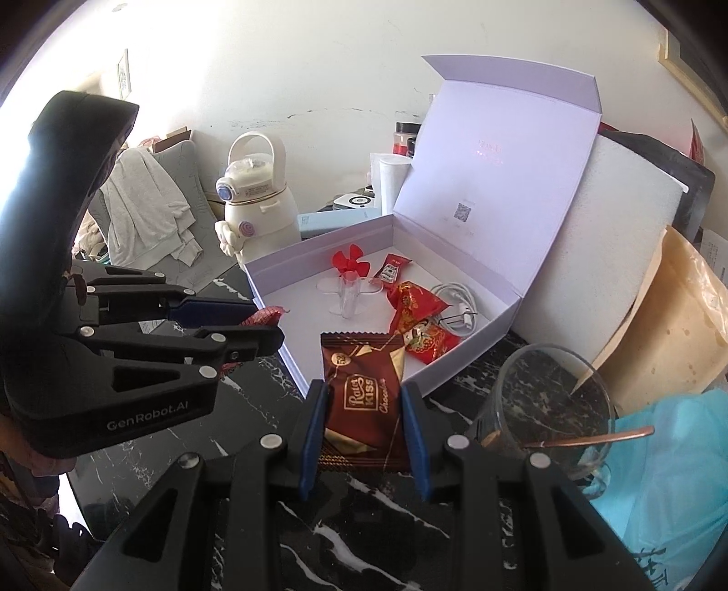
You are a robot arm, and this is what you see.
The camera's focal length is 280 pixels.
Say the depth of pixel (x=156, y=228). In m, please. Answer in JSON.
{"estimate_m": 0.692}
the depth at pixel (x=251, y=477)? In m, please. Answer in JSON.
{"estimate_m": 0.059}
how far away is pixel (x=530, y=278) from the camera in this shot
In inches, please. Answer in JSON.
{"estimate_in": 9.6}
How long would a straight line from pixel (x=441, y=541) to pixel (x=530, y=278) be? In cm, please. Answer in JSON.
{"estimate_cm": 25.2}
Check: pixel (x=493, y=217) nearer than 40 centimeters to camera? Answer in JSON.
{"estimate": true}
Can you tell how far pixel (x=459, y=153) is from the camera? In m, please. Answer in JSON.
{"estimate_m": 0.286}
